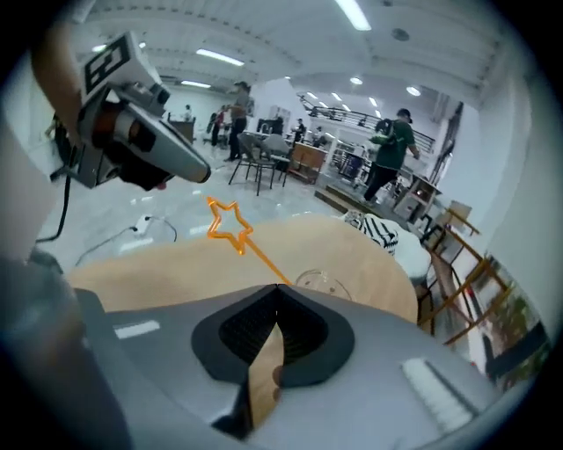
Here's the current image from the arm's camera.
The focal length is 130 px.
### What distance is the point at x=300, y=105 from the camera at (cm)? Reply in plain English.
The camera is 367.0 cm from the point at x=300, y=105.

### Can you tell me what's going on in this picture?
A wrist or gripper camera looks over a rounded wooden table with an orange wand on it, while another gripper device hovers at the left and people stand around a large, bright room.

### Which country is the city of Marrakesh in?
Marrakesh is in Morocco.

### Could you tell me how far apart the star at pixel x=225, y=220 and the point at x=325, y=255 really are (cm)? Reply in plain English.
93.6 cm or so.

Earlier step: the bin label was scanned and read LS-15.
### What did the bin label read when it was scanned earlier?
The bin label read LS-15.

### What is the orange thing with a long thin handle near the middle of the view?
It is a star-shaped wand, with an open outline at its tip.

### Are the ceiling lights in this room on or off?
Switched on

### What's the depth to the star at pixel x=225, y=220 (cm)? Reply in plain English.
That's 107.6 cm.

